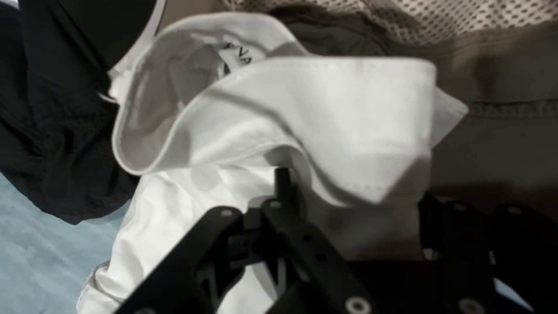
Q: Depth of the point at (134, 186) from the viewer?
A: Looks like 247 millimeters.
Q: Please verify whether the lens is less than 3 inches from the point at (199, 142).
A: No
